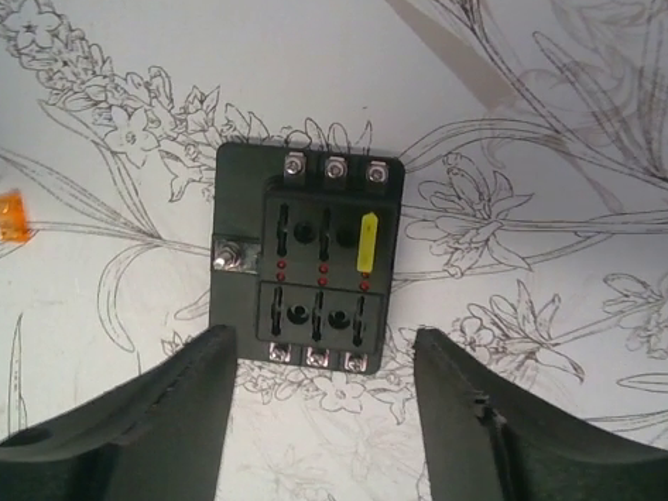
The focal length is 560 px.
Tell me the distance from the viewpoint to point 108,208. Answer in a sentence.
From where the picture was taken, point 108,208 is about 22.3 centimetres away.
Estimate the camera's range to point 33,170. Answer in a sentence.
Point 33,170 lies at roughly 22.3 centimetres from the camera.
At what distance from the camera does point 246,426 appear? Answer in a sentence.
Point 246,426 has a depth from the camera of 23.6 centimetres.
